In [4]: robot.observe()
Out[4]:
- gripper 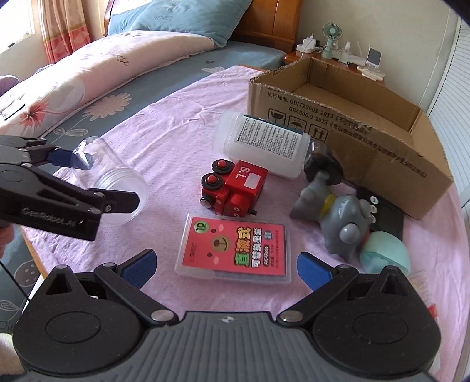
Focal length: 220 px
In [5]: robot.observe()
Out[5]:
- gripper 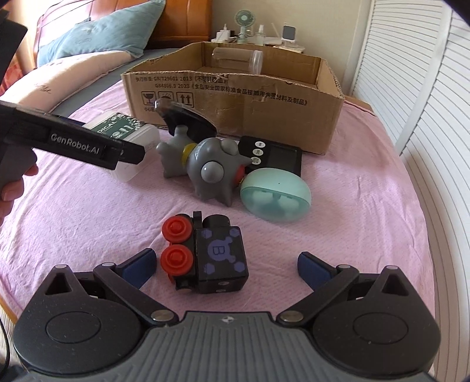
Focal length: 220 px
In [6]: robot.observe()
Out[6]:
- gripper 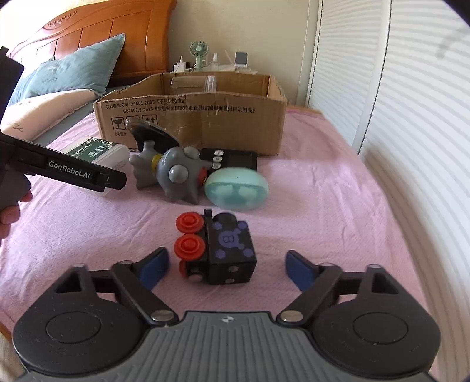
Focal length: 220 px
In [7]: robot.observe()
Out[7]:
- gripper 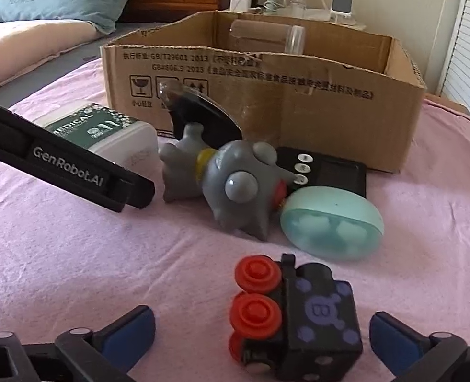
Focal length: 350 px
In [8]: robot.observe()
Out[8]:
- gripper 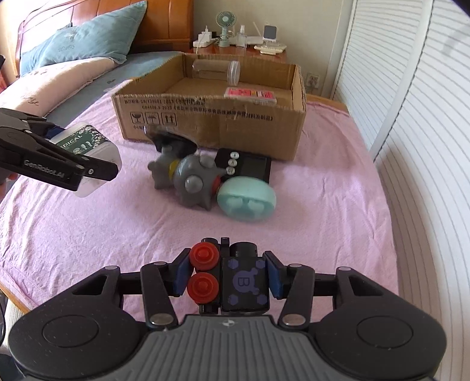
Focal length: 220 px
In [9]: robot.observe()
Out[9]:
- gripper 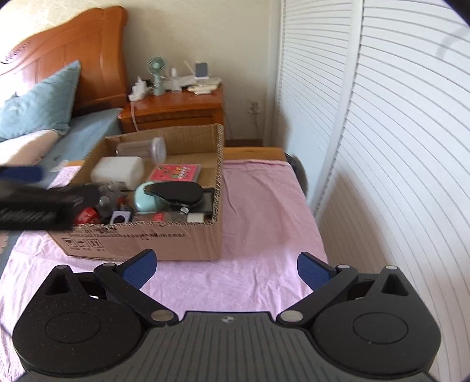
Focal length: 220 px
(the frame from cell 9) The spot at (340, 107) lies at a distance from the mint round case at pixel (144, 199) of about 510 mm.
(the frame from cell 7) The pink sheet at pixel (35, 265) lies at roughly 178 mm from the camera.
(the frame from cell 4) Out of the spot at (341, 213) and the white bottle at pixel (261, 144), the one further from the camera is the white bottle at pixel (261, 144).
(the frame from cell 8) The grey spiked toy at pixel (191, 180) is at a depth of 210 mm.
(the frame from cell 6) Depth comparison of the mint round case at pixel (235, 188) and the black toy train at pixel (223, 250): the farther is the mint round case.
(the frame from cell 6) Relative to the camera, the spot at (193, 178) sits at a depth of 197 mm.
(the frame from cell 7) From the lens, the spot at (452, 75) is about 1044 mm away.
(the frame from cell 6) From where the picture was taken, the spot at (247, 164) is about 248 mm away.
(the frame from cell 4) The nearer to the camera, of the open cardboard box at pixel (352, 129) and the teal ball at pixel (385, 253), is the teal ball.
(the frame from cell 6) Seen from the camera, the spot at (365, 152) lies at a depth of 541 mm.
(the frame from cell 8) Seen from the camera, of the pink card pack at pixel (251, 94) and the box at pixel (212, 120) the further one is the pink card pack.
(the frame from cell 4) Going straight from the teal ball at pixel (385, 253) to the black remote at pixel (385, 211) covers 65 mm.
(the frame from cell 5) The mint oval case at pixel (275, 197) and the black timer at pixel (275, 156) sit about 67 mm from each other.
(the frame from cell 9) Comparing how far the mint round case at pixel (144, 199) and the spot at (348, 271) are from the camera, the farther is the mint round case at pixel (144, 199).
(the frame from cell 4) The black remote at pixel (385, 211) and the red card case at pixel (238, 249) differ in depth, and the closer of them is the red card case.
